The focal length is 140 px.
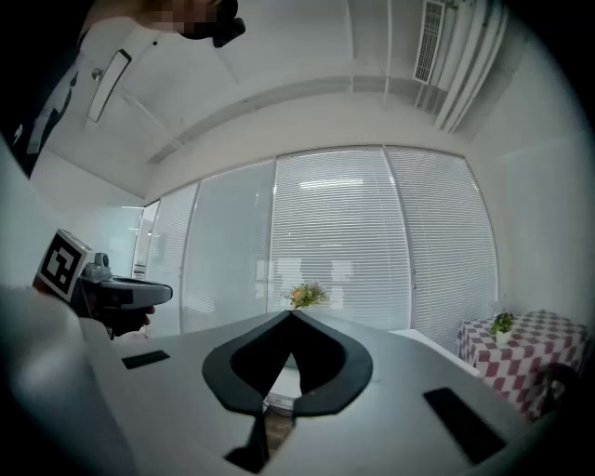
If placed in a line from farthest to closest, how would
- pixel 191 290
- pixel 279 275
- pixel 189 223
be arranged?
pixel 189 223, pixel 191 290, pixel 279 275

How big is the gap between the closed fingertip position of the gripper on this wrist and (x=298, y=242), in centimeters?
92.4

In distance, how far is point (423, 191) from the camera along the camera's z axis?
0.857 m

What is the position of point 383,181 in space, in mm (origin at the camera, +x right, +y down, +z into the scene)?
(709, -471, 976)

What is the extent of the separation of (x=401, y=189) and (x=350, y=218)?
491 millimetres

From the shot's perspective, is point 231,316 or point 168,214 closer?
point 231,316

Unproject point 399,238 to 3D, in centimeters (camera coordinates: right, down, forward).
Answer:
(73.0, -1.1, 85.6)

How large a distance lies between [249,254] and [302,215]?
1.727 feet

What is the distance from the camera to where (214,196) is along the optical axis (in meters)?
1.373

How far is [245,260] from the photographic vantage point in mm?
1094

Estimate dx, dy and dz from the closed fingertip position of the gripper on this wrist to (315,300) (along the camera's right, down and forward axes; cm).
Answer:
(12.3, 30.1, 66.8)

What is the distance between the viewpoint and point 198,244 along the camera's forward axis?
126.6cm

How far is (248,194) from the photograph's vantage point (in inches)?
49.32

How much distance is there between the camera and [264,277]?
102.5 cm

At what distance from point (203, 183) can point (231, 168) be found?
44.7cm

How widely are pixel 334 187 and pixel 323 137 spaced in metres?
0.612

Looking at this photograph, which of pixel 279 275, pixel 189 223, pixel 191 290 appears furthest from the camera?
pixel 189 223

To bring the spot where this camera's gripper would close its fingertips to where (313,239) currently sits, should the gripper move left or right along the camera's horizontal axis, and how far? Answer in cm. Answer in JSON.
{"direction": "right", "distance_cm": 13.9}

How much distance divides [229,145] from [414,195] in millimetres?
2118

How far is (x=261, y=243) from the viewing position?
1.097m

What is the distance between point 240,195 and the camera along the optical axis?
1.275 meters

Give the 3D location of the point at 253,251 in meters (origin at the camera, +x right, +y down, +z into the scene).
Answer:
(-0.340, 0.092, 1.098)

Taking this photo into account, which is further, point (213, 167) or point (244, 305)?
point (213, 167)

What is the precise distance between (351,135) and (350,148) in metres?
0.190

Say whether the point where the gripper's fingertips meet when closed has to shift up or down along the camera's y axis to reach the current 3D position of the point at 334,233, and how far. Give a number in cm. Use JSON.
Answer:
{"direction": "up", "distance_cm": 9.8}

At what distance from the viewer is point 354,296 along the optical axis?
852 millimetres

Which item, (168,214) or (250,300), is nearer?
(250,300)
